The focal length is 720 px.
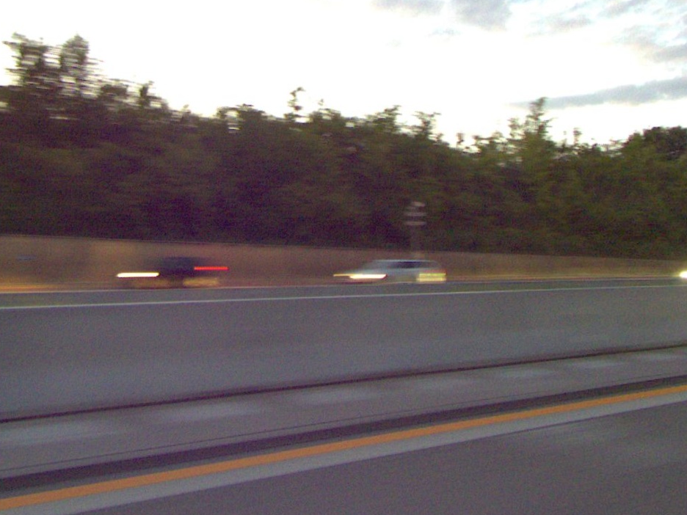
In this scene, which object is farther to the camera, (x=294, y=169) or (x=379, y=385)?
(x=294, y=169)

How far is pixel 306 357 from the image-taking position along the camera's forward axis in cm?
713

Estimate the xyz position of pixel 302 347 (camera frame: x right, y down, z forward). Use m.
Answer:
(-0.42, 0.85, 7.16)

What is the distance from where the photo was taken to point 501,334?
9078 mm

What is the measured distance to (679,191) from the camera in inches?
3299

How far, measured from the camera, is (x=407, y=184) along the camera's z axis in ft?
178

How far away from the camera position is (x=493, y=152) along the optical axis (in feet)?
203

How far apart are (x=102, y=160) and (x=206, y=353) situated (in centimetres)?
3528

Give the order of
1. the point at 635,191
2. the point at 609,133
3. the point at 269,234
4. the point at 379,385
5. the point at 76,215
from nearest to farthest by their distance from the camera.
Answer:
the point at 379,385 < the point at 76,215 < the point at 269,234 < the point at 635,191 < the point at 609,133

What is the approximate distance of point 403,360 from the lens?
789 centimetres

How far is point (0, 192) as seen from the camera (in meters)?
34.3

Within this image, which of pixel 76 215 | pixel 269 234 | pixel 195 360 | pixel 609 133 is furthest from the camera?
pixel 609 133

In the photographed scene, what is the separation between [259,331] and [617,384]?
3.83m

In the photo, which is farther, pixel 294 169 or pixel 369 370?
pixel 294 169

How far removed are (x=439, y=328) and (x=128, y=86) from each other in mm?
38098

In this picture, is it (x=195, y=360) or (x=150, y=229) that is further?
(x=150, y=229)

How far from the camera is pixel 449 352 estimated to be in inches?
328

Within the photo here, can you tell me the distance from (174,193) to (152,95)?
327 inches

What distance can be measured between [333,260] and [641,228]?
35.2m

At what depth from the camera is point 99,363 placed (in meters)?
5.81

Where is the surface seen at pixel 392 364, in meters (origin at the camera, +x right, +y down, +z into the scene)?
(0.48, 1.07, 7.75)

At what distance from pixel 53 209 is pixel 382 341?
31.7 meters

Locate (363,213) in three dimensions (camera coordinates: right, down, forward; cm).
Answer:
(111, -265, 4622)
